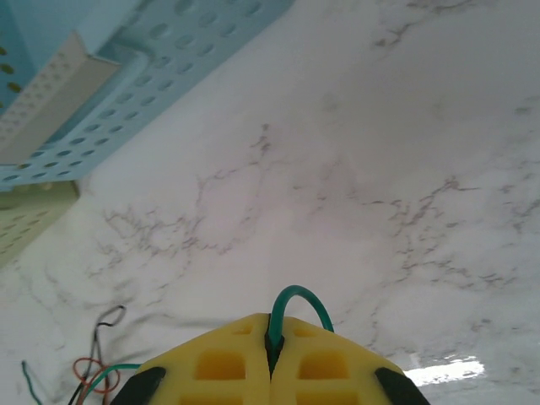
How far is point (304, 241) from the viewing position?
6.85 inches

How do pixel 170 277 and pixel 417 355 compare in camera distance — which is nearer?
pixel 417 355

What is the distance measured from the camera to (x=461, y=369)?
0.147 metres

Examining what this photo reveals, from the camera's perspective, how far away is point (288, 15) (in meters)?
0.162

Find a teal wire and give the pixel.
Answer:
[296,290]

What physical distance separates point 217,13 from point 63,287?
0.256 metres

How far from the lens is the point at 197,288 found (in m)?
0.211

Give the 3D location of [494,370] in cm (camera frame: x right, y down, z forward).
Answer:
(9.6, 7.1, 14.1)

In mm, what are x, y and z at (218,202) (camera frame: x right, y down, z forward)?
(-30, -2, 195)

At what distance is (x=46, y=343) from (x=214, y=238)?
22.8 centimetres

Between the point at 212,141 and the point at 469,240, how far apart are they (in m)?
0.139

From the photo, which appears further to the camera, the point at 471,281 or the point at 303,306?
the point at 303,306

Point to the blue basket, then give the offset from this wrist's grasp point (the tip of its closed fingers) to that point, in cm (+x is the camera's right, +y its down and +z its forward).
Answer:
(126, 76), offset (-6.3, -9.2, 5.2)

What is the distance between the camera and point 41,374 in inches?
12.37

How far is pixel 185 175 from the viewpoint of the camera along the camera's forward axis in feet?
0.670

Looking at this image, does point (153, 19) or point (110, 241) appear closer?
point (153, 19)

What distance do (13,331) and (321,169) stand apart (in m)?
0.354

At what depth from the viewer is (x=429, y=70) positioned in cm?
13.8

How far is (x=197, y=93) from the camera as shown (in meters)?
0.192
